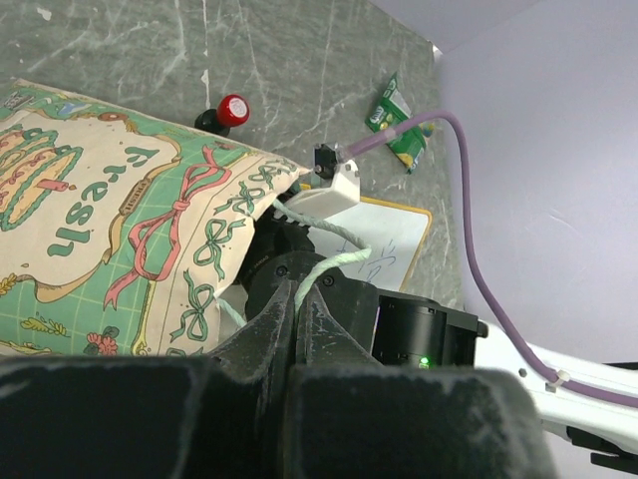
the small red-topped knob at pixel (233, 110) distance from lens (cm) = 44.8
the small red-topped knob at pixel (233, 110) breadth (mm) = 35
